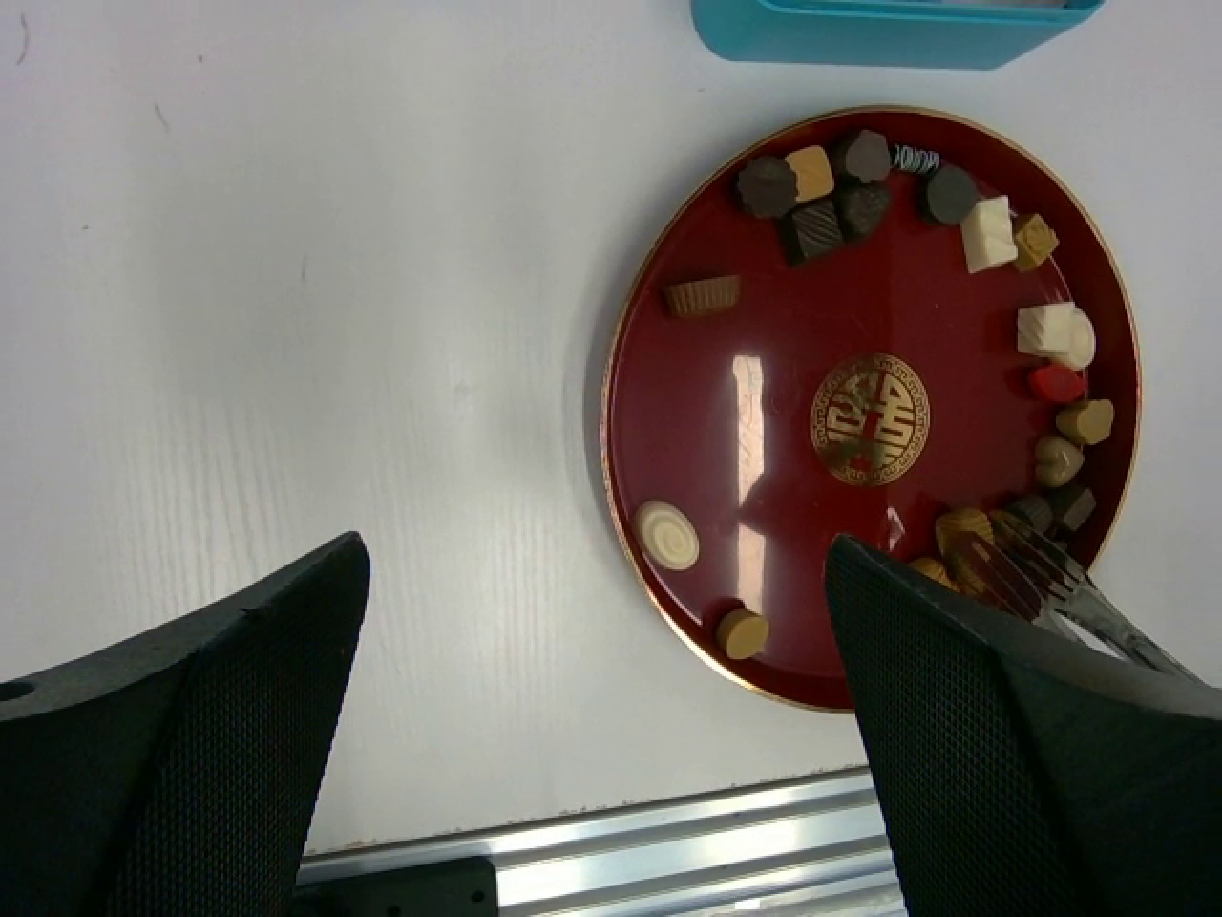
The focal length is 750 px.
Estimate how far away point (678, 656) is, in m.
0.39
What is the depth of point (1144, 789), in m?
0.06
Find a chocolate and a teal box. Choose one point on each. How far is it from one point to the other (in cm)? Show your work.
Chocolate: pixel (766, 180), depth ~ 34.5 cm
Teal box: pixel (871, 33), depth ~ 33.2 cm
Difference in the image plane ~ 7.6 cm
Depth difference = 34.5 - 33.2 = 1.3 cm
Straight-line distance = sqrt(difference in the image plane**2 + depth difference**2) = sqrt(7.6**2 + 1.3**2) = 7.7 cm
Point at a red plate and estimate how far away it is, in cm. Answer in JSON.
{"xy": [715, 411], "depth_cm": 37.0}
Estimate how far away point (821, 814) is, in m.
0.42
